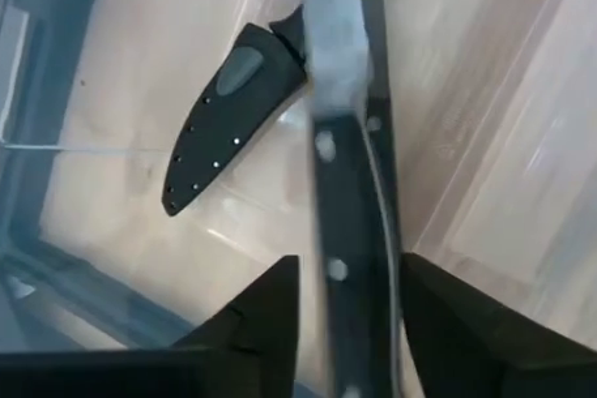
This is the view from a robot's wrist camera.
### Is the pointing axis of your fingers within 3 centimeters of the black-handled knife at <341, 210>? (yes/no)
yes

